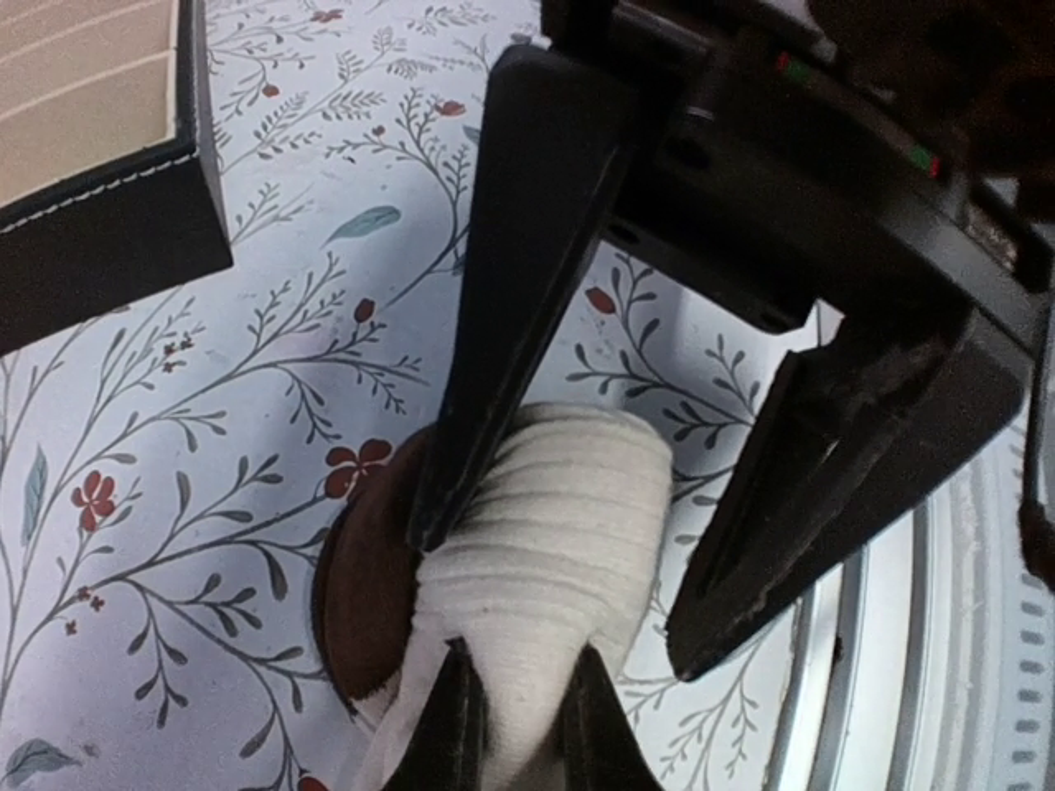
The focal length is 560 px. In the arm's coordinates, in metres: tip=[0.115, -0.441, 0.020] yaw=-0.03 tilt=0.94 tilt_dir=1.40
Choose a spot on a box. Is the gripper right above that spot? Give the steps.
Box: at (111, 201)
Going straight down, the gripper lands at: (505, 669)
Offset right in the image ~ -0.109 m
Offset up in the image ~ 0.096 m
Image right, in the arm's axes = (cos(yaw), sin(yaw)) = (cos(-0.03), sin(-0.03)) = (1.000, -0.030)
Image up, in the arm's axes = (-sin(yaw), cos(yaw)) = (0.030, 1.000)
Move = offset right * image right + offset up * image up = -0.109 * (1.000, -0.030) + 0.096 * (0.030, 1.000) = (-0.106, 0.099) m
Goal = tip + move = (0.115, -0.441) + (-0.106, 0.099) = (0.009, -0.342) m
Distance to move = sqrt((-0.106)**2 + 0.099**2) = 0.145 m
Lined up (within 0.02 m)? 0.145 >= 0.02, so no
